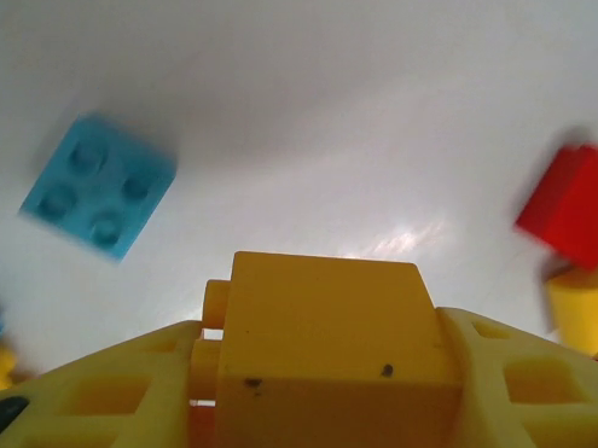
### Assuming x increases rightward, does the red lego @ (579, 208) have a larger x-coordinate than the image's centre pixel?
yes

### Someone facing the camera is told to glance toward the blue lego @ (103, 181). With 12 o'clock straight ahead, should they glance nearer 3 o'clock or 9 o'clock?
3 o'clock

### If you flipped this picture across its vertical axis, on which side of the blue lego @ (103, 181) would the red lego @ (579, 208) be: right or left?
left

